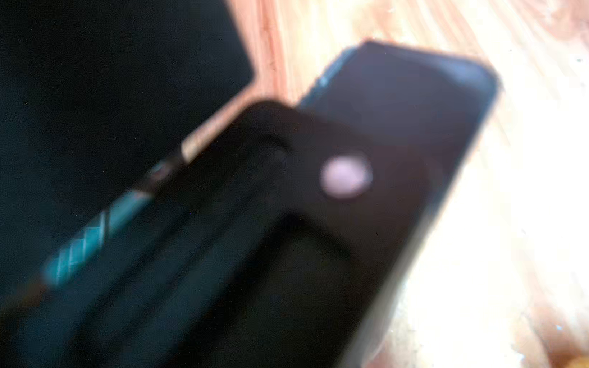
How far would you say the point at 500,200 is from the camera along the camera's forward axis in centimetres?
11.5

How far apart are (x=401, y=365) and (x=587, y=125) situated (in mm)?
146

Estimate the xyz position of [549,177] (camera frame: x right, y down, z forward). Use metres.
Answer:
(0.118, -0.003, 0.105)

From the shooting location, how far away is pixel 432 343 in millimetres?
129

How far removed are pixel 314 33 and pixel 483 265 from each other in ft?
0.649

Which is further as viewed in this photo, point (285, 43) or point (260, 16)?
point (260, 16)

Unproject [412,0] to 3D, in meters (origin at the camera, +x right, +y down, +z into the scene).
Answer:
(0.078, -0.113, 0.153)

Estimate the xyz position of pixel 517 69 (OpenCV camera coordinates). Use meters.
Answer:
(0.113, -0.055, 0.115)

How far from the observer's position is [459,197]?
0.126m

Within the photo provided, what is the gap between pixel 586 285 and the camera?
95mm

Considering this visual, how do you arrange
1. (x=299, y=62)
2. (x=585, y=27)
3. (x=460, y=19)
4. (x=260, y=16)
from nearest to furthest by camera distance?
1. (x=585, y=27)
2. (x=460, y=19)
3. (x=299, y=62)
4. (x=260, y=16)

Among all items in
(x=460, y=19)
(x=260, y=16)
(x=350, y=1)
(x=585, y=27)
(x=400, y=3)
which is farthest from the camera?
(x=260, y=16)

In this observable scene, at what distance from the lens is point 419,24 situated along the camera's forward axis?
149 millimetres

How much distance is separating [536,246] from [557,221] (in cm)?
1.3

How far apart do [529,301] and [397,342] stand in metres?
0.069

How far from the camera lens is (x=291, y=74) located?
21.7 cm

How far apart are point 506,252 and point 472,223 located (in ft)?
0.059

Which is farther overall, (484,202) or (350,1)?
(350,1)

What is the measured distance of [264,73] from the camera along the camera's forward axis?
0.789 feet

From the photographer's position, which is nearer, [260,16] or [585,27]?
[585,27]

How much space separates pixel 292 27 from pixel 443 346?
0.819ft

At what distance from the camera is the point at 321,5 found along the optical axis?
7.96 inches

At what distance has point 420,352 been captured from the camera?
0.434 ft
